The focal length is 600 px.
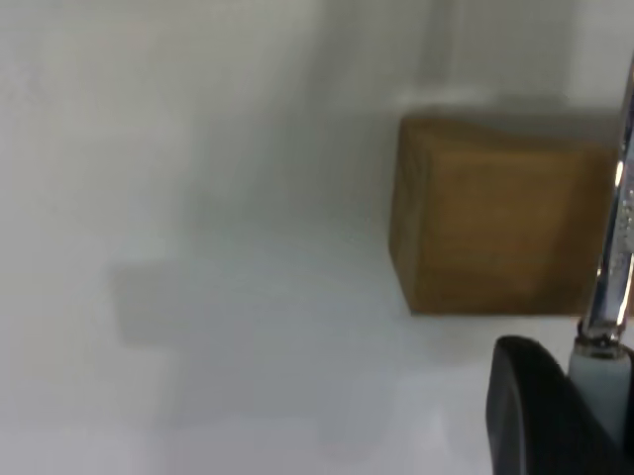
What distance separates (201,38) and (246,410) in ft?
0.31

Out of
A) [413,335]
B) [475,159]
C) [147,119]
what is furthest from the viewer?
[413,335]

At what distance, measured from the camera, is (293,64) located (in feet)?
0.43

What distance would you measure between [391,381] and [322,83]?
8.0 centimetres

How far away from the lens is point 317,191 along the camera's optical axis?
141 millimetres

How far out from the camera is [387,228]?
0.15 m

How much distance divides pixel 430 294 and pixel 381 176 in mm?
36

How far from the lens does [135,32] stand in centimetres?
12.6

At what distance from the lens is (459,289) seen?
11.7 centimetres

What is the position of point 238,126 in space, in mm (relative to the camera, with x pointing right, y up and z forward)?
(-19, 26, 135)

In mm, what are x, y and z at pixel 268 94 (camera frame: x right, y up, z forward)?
(-12, 33, 132)

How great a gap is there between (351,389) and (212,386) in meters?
0.04

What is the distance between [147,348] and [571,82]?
0.12 meters

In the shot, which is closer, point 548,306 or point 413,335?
point 548,306

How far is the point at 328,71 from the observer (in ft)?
0.43

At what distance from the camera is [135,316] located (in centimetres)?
15.2

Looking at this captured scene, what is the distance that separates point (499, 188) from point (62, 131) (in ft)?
0.30

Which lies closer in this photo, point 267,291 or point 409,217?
point 409,217

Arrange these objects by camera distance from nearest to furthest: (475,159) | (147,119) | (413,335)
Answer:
1. (475,159)
2. (147,119)
3. (413,335)

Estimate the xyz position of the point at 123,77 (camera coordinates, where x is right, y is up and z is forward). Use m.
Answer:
(-0.042, 0.036, 0.130)

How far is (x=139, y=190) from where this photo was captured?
5.48 inches

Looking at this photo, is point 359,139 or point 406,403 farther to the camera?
point 406,403

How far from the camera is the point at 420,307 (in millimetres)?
118
